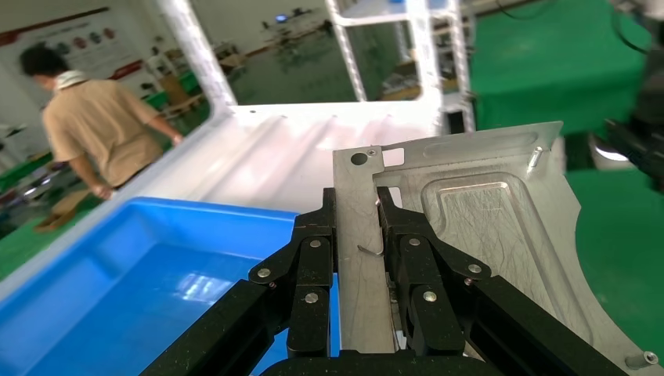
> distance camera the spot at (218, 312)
9.0 cm
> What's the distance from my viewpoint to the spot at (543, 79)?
118.1 cm
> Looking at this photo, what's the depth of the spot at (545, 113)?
123.4 cm
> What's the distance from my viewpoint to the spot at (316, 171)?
53.6 cm
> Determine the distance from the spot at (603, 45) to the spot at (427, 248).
158.2 cm
